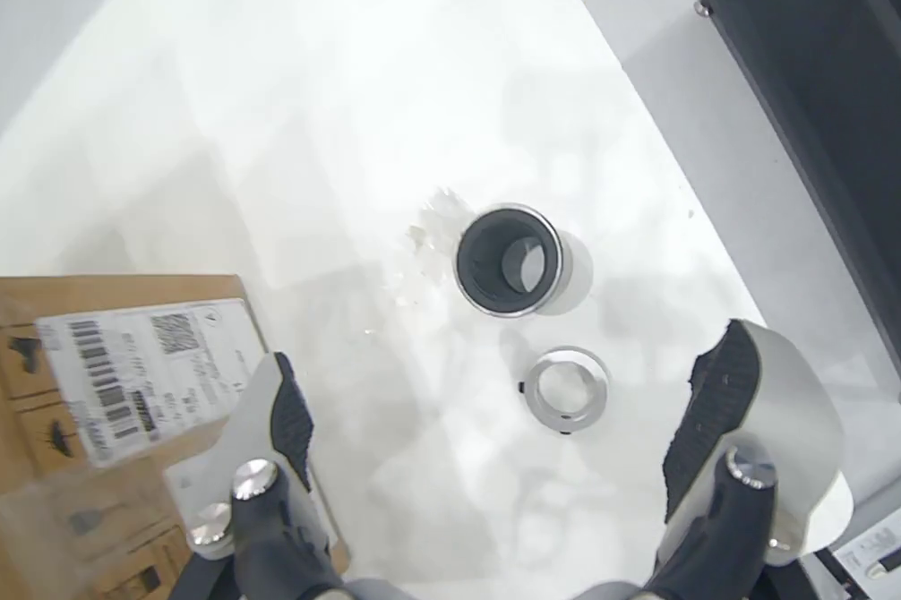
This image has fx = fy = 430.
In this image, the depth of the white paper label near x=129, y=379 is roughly 22 centimeters.
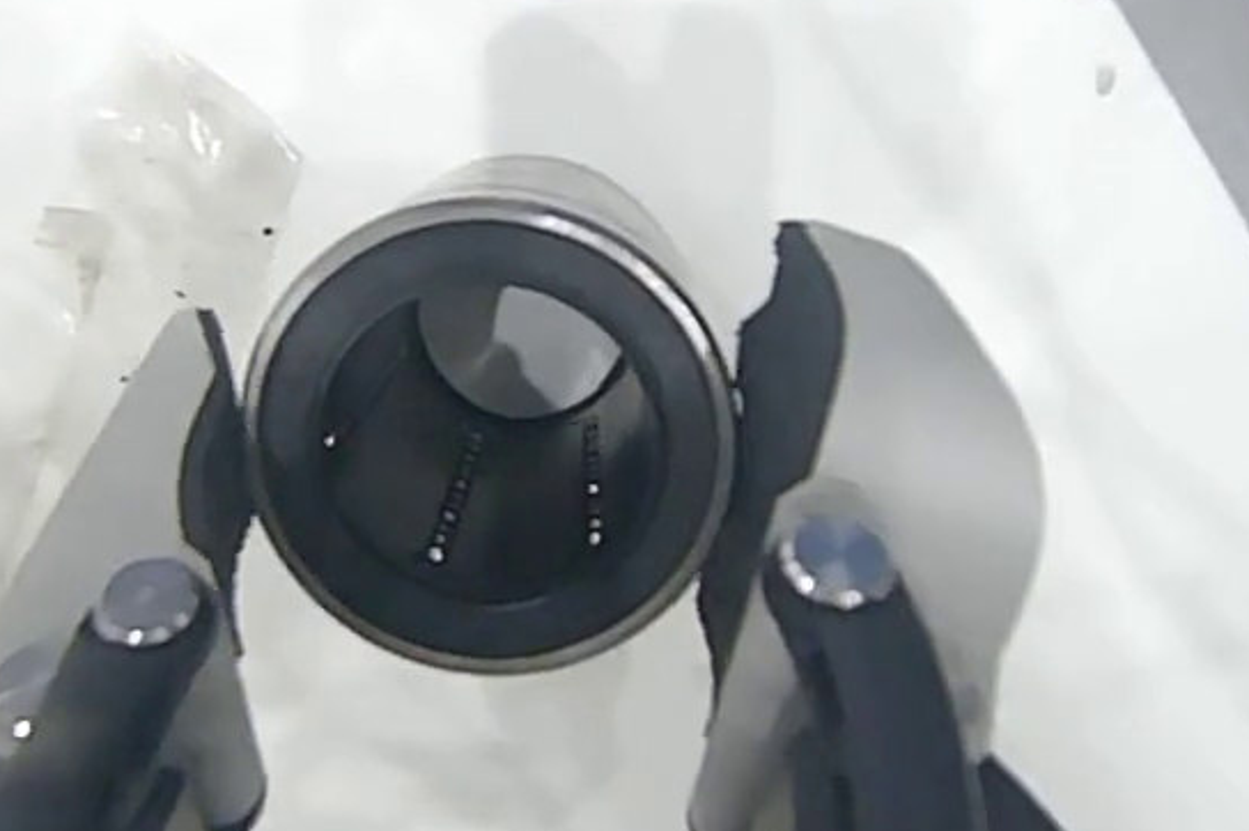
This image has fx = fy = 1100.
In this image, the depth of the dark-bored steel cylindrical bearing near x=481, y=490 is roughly 13 centimeters.
